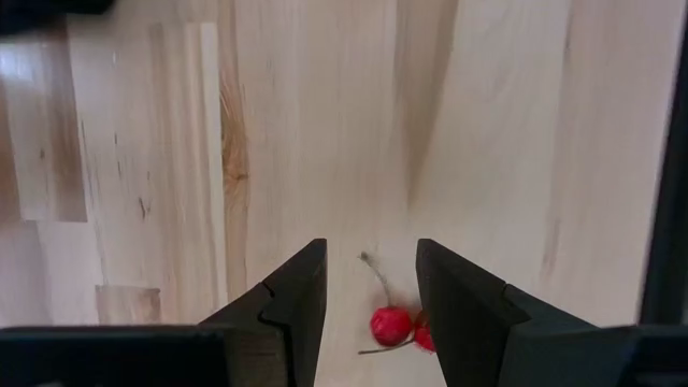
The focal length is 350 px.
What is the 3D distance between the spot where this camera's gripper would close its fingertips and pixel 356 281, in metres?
0.10

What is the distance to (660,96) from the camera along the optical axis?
0.553 feet

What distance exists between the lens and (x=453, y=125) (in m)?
0.18

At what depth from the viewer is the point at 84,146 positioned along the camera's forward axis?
0.670 feet

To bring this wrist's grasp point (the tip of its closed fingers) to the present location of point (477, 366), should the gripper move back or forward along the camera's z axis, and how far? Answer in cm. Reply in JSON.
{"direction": "back", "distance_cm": 4.0}

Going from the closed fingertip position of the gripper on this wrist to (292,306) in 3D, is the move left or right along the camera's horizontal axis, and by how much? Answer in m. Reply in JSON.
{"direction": "left", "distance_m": 0.020}

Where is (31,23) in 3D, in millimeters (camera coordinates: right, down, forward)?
(-176, -97, 194)

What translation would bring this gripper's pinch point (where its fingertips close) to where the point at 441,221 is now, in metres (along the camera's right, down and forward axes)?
(0.042, -0.005, 0.080)

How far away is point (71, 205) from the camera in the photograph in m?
0.21

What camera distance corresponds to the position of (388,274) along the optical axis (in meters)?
0.20

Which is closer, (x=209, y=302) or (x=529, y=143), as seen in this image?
(x=529, y=143)

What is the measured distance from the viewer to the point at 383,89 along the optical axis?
18.2 cm

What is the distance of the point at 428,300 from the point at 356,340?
126 mm

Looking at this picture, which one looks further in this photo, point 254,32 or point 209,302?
point 209,302

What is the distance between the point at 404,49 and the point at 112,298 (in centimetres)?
23.0

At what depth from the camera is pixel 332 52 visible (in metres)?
0.18

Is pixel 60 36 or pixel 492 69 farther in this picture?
pixel 60 36

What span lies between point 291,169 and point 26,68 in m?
0.17

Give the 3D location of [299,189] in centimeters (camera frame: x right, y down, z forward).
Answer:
(-2.6, -0.4, 19.5)

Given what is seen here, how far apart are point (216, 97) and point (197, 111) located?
0.046 ft

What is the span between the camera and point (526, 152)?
7.06 inches

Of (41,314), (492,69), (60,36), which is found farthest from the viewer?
(41,314)

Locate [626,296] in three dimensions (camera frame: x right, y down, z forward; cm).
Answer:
(15.1, 5.4, 18.6)

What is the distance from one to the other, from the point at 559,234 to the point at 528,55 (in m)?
0.09

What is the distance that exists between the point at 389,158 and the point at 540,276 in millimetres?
105

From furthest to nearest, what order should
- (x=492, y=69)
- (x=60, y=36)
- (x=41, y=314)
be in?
(x=41, y=314), (x=60, y=36), (x=492, y=69)

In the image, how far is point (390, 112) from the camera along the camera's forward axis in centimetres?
18.3
